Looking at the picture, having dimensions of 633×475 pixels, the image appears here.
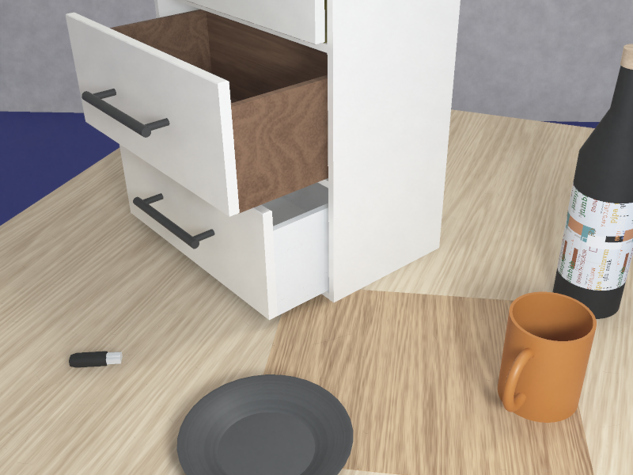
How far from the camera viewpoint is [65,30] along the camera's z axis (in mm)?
3237

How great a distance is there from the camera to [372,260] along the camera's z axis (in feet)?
2.908

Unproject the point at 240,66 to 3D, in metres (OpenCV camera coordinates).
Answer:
(-0.099, -0.224, 0.962)

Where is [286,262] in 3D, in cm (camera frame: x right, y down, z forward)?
(-3.3, 2.7, 81.1)

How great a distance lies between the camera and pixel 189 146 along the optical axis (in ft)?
2.433

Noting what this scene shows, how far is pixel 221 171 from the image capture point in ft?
2.318

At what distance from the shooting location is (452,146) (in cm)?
124.4

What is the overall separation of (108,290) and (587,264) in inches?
22.13

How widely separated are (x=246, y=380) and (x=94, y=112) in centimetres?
40.3

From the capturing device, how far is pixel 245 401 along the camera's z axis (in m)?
0.716

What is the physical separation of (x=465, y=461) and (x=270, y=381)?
201 mm

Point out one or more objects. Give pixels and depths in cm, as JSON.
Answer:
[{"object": "plug", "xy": [94, 359], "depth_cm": 77.4}, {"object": "mug", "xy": [543, 359], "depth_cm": 66.4}]

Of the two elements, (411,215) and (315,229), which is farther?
(411,215)

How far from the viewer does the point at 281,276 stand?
0.814m

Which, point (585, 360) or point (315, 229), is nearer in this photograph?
point (585, 360)

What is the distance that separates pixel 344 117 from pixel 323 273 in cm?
19.5

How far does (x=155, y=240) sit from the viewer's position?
0.999 meters

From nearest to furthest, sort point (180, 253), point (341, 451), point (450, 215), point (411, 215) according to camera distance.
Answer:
1. point (341, 451)
2. point (411, 215)
3. point (180, 253)
4. point (450, 215)
